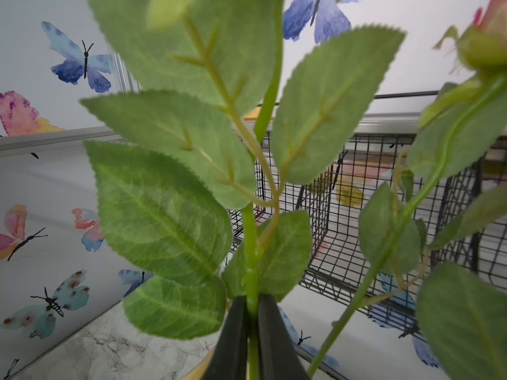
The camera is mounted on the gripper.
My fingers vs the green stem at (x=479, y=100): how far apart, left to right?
From here, 4.6 inches right.

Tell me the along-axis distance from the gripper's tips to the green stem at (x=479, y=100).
Around 2.1 inches forward.

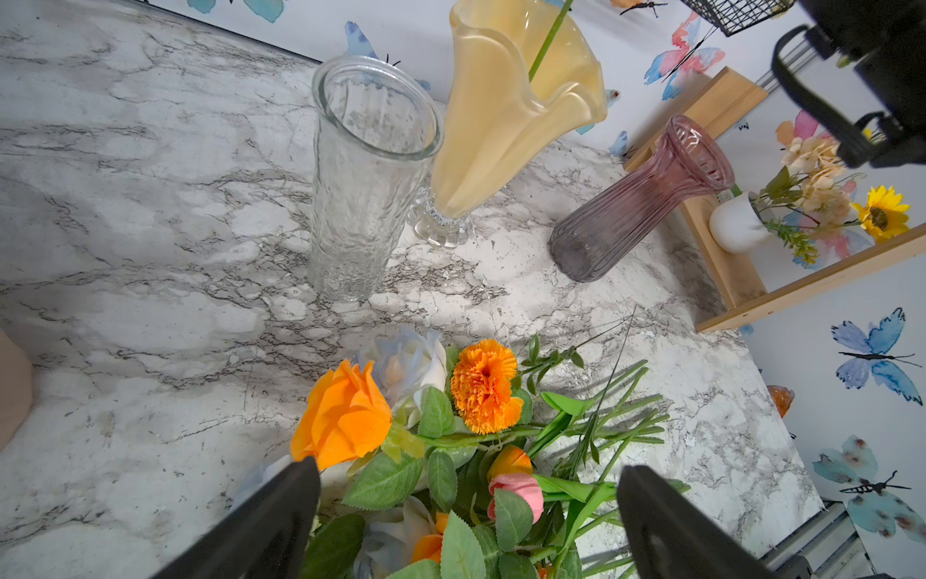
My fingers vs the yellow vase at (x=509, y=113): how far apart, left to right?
From here, 1.2 inches right.

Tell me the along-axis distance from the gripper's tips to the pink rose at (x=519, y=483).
Around 3.7 inches forward.

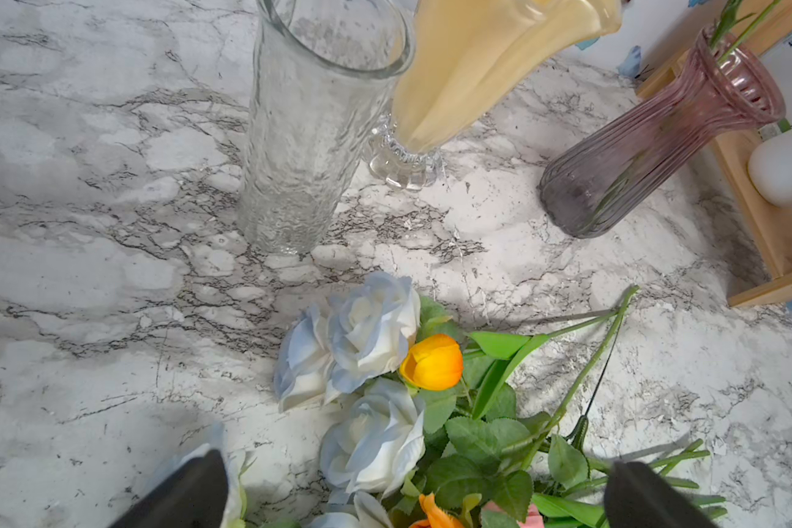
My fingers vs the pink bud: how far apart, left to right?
From here, 2.8 inches right.

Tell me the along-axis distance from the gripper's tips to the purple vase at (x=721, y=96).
Around 11.1 inches forward.

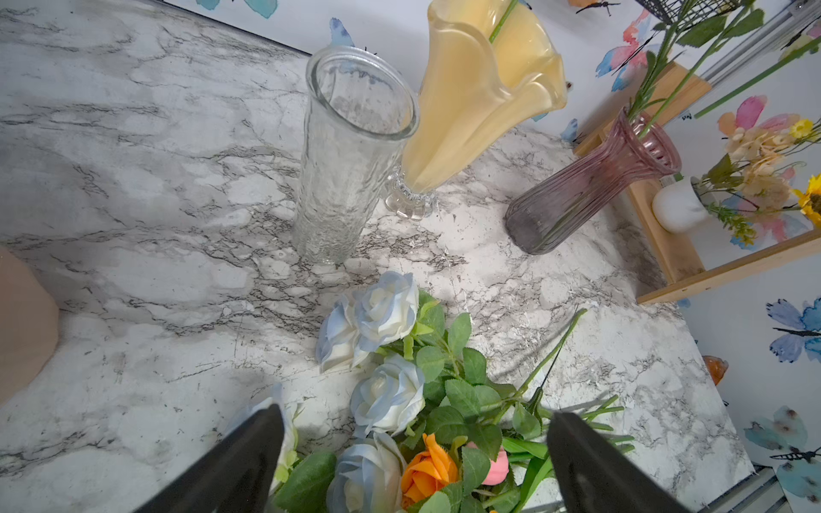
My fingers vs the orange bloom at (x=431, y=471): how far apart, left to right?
From here, 0.5 inches right.

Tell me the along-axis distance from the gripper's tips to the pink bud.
Around 3.3 inches forward.

